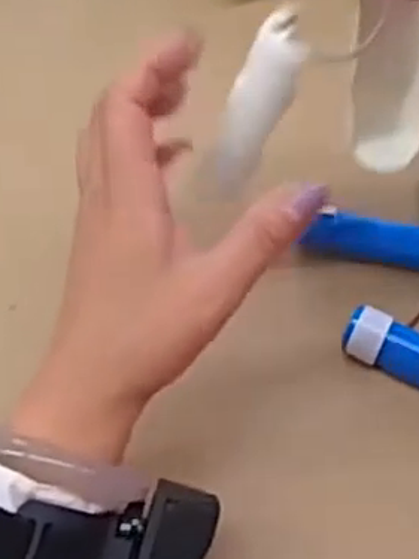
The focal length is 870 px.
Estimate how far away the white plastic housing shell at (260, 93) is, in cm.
36.1
